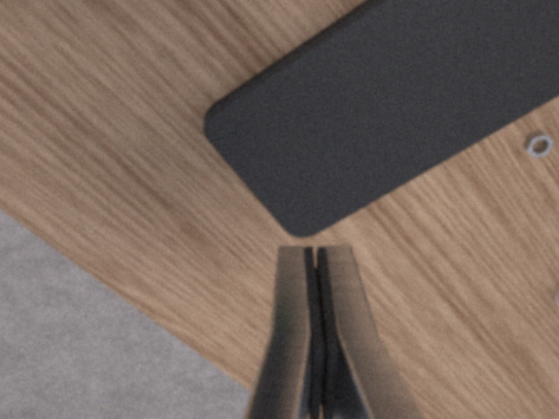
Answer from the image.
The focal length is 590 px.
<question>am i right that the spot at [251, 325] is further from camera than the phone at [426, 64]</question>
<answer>Yes</answer>
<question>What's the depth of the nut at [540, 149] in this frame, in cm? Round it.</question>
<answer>Roughly 25cm</answer>
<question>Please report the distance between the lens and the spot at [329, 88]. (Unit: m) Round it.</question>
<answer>Roughly 0.22m</answer>
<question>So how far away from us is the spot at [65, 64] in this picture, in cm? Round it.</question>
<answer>Roughly 22cm</answer>
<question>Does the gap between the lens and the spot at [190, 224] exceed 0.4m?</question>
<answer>No</answer>
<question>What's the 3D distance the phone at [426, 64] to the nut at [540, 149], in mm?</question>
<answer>Roughly 69mm</answer>
